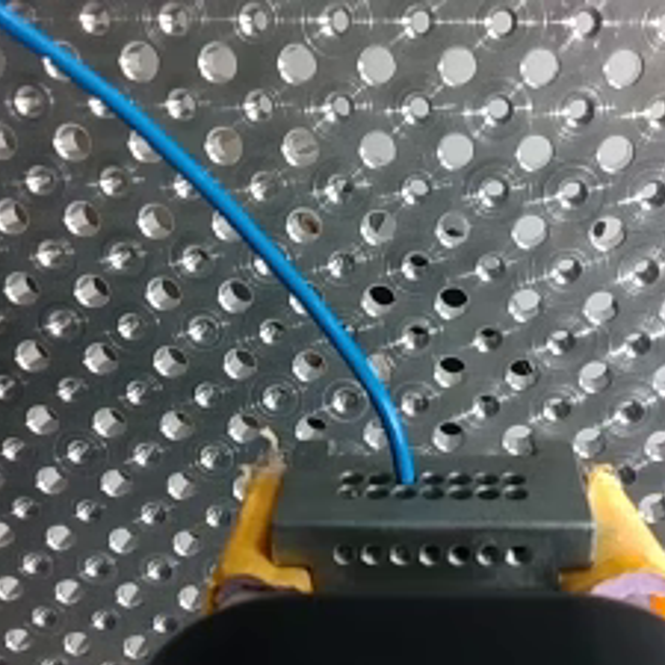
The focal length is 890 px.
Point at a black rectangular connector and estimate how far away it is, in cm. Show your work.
Position in the image: (486, 527)
Edge pixels: (276, 517), (589, 517)
Size in pixels = 589 − 276 = 313 px
Actual size ≈ 4.1 cm
Distance from the camera = focal length × actual size ÷ size in pixels = 890 × 4.1 ÷ 313 = 11.7 cm
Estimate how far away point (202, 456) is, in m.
0.27
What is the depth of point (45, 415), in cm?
26.7
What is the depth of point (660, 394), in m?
0.25
